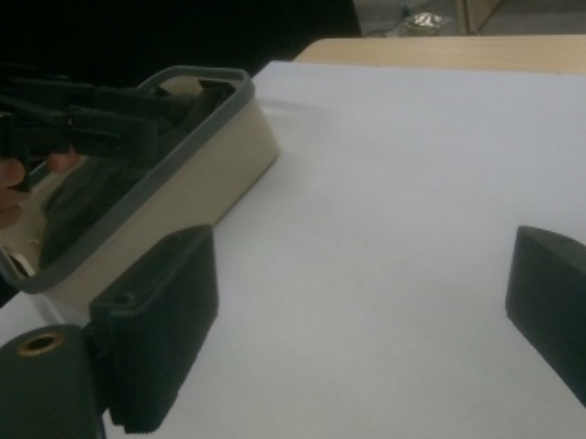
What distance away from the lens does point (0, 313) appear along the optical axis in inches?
18.11

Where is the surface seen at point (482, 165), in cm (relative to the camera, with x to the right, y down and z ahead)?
(15.3, -4.4, 31.0)

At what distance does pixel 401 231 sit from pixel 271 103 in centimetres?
29.8

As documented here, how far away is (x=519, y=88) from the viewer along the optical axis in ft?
1.146

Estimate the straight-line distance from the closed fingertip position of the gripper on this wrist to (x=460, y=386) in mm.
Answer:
156

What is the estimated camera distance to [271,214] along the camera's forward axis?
0.381 metres

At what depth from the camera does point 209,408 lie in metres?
0.277

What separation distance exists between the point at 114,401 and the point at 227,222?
335mm

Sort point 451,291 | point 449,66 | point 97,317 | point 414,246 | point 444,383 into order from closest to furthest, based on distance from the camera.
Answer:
point 97,317 < point 444,383 < point 451,291 < point 414,246 < point 449,66

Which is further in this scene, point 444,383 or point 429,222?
point 429,222

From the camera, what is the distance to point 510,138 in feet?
1.038

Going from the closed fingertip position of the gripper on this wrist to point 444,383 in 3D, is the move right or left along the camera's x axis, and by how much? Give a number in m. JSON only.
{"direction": "right", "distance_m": 0.068}

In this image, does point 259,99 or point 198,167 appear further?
point 259,99

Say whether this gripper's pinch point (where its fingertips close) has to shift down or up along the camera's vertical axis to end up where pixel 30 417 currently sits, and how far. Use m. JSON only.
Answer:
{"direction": "down", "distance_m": 0.017}

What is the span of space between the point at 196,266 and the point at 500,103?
354 millimetres

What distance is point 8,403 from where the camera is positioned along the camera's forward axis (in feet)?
0.170

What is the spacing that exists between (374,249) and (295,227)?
0.081 m

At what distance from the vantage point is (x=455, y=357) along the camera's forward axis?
227 millimetres

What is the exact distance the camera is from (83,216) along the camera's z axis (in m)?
0.346

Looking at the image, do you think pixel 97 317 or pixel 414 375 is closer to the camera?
pixel 97 317

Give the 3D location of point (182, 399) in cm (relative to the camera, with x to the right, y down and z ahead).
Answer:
(-7.9, 12.9, 29.1)

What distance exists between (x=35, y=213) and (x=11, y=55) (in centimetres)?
51.7

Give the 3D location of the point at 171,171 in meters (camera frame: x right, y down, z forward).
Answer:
(-0.102, -0.041, 0.345)

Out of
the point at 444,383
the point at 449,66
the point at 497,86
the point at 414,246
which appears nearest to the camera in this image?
the point at 444,383

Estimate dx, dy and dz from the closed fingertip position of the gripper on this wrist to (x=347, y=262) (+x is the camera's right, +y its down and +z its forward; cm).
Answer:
(2.4, 2.7, 19.6)

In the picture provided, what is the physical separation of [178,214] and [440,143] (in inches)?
9.58

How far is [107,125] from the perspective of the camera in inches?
8.58
